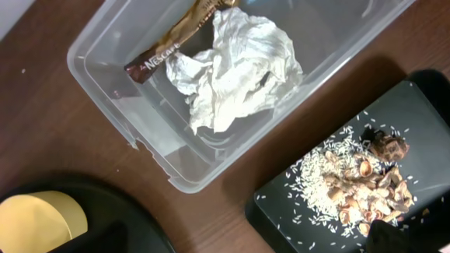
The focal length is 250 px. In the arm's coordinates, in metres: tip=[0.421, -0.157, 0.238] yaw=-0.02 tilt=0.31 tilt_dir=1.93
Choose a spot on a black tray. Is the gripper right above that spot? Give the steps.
Black tray: pixel (449, 160)
Where the gripper would land: (269, 140)
Offset right in the picture ≈ 0.223 m
Offset up in the picture ≈ -0.019 m
Picture right, in the arm's axes = (cos(yaw), sin(yaw)) = (cos(-0.02), sin(-0.02)) = (1.000, -0.020)
Picture up, in the arm's axes = (-sin(yaw), cos(yaw)) = (0.020, 1.000)
Move = offset right · picture right + offset up · picture up = 0.223 · (1.000, -0.020) + (-0.019) · (0.020, 1.000) = (0.223, -0.023) m
Target = tip + move = (0.421, -0.157) + (0.223, -0.023) = (0.644, -0.180) m
Length of the move = √(0.223² + (-0.023)²) = 0.224 m
Lined up (within 0.02 m)? 0.224 ≥ 0.02, so no
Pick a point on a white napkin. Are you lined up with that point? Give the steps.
White napkin: pixel (218, 77)
Where the gripper would land: (269, 140)
Offset right in the picture ≈ -0.058 m
Offset up in the picture ≈ 0.078 m
Picture right, in the arm's axes = (cos(yaw), sin(yaw)) = (cos(-0.02), sin(-0.02)) = (1.000, -0.020)
Picture up, in the arm's axes = (-sin(yaw), cos(yaw)) = (0.020, 1.000)
Move = offset right · picture right + offset up · picture up = -0.058 · (1.000, -0.020) + 0.078 · (0.020, 1.000) = (-0.056, 0.079) m
Target = tip + move = (0.421, -0.157) + (-0.056, 0.079) = (0.365, -0.078) m
Length of the move = √((-0.056)² + 0.079²) = 0.097 m
Lined up (within 0.02 m)? 0.097 ≥ 0.02, so no
